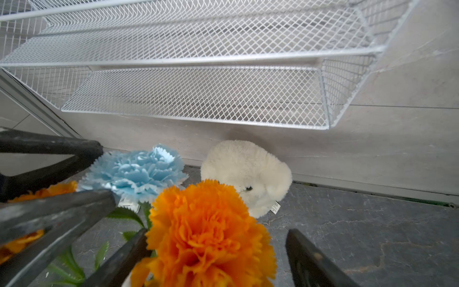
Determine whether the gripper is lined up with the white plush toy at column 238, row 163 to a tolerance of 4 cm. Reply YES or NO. NO
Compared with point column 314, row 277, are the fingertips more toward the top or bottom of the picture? top
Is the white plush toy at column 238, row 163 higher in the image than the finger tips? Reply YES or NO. YES
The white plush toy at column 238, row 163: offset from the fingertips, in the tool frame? right by 2.5 cm; down by 5.1 cm; forward by 15.0 cm
